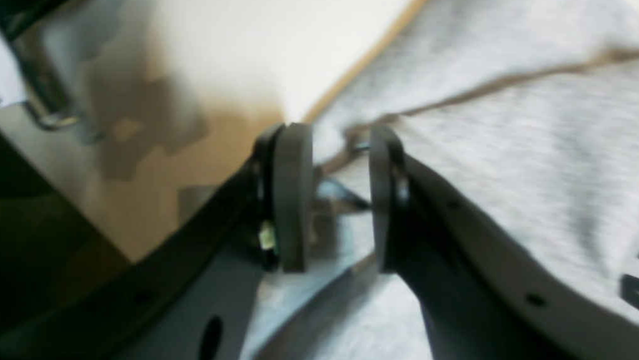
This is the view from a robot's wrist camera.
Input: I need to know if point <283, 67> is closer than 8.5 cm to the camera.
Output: no
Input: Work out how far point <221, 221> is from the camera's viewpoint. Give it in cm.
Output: approximately 7.9 cm
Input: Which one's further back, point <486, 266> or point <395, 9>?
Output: point <395, 9>
